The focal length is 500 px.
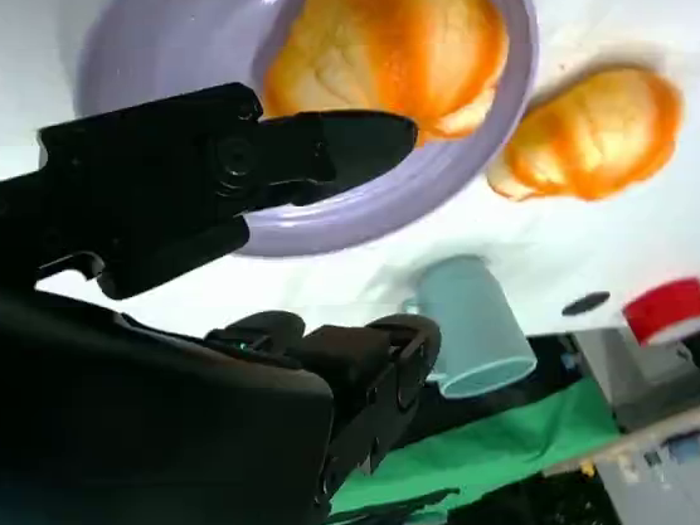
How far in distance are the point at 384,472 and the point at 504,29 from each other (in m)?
0.781

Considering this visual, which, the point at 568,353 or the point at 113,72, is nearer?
the point at 113,72

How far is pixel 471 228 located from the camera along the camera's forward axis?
14.76 inches

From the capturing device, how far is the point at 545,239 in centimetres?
41.8

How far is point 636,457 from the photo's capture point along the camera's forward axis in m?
2.179

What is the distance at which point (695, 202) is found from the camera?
42.7cm

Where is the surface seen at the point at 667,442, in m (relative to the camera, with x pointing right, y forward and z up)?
(1.299, 2.000, -0.738)

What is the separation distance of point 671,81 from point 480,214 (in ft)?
0.449

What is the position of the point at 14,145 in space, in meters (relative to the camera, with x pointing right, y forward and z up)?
(-0.150, 0.218, 0.053)

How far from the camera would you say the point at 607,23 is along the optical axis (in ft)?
0.784

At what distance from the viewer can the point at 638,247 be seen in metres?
0.482

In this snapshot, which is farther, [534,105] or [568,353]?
[568,353]

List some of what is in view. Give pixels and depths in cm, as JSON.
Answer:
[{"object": "plate", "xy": [168, 40], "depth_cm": 19.0}]

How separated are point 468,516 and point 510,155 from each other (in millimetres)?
2131

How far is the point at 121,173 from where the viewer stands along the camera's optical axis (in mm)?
75

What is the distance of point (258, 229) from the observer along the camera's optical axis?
0.934 feet

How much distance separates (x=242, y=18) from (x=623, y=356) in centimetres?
209.3

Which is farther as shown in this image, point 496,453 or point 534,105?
point 496,453
